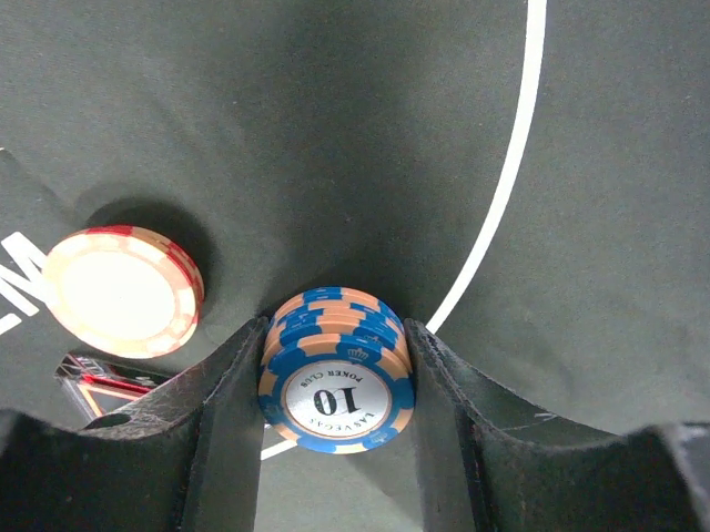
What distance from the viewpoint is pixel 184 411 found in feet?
0.256

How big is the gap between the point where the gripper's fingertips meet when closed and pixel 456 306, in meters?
0.041

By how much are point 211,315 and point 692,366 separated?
0.166m

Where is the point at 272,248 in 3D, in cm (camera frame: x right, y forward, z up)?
(-2.3, 13.5, 0.5)

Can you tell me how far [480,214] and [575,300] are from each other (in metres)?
0.046

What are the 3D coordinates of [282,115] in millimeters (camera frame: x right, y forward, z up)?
(-17, 116, 36)

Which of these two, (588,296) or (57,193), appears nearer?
(57,193)

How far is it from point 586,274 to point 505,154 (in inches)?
1.94

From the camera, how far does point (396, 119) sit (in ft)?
0.387

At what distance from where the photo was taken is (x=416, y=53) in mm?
110

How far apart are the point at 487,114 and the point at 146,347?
11.1 cm

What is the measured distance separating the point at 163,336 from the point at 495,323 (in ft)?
0.330

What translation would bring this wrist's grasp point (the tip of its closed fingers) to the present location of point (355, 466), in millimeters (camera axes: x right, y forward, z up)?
(6, 43, -52)

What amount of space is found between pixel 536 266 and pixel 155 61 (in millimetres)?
115

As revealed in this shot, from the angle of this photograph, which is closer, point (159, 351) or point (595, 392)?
point (159, 351)

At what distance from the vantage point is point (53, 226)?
12.7 cm

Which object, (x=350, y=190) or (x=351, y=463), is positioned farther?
(x=351, y=463)

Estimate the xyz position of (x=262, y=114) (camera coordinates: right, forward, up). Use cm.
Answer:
(-2.2, 11.5, 3.6)

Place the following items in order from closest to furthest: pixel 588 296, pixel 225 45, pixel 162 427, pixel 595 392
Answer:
pixel 162 427 < pixel 225 45 < pixel 588 296 < pixel 595 392

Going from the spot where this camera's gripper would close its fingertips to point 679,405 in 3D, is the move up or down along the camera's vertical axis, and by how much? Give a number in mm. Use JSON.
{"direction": "down", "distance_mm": 24}

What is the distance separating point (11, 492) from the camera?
0.120ft

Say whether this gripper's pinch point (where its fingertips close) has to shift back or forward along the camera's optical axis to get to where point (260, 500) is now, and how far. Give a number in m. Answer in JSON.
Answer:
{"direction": "forward", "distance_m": 0.053}

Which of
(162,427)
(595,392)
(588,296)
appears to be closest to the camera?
(162,427)

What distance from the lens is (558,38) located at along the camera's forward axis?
0.110 metres

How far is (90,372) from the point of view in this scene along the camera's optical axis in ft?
0.492

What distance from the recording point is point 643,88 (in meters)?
0.118

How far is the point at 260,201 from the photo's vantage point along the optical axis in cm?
12.7
